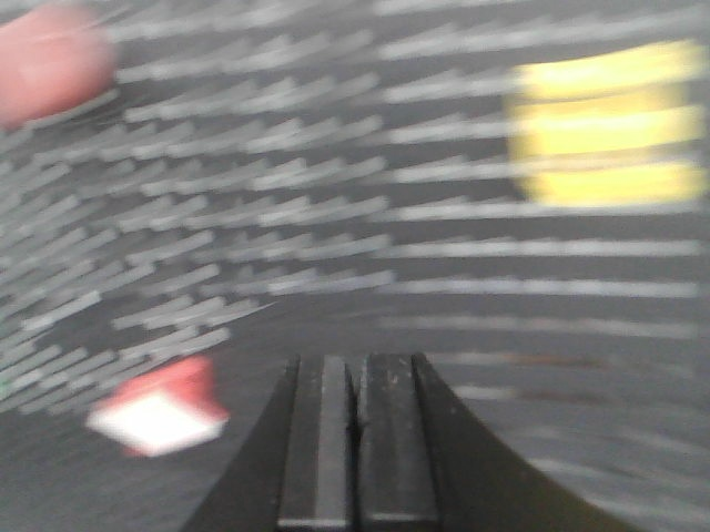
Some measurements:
what is distance between the spot at (263, 304) and the spot at (27, 48)
Measure in cm.
about 13.7 cm
How far away from the viewer does the spot at (263, 304) sit? Measure in cm.
about 25.2 cm
What's the z-distance of the spot at (501, 87) from the camera? Measure in cm.
about 20.5 cm
Need the closer of the spot at (424, 509) and the spot at (670, 339) to the camera.
the spot at (424, 509)
